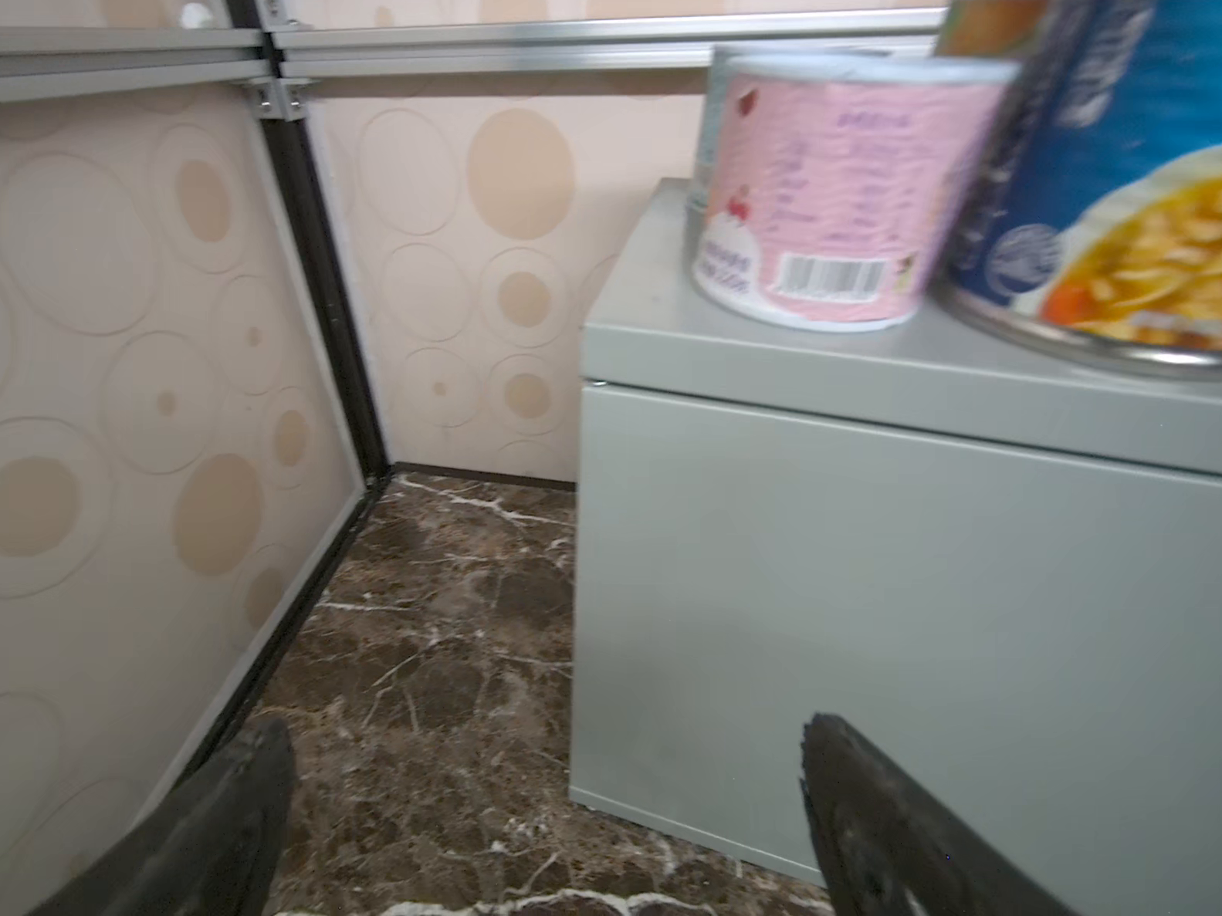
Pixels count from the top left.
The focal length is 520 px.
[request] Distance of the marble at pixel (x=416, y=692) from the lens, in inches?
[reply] 17.5
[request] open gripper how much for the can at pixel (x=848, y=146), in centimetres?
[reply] 6.7
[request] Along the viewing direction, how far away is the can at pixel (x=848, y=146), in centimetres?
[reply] 13.2
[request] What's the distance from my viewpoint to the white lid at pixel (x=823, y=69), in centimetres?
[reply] 12.8
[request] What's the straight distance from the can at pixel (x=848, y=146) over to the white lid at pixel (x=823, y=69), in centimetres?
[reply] 1.8
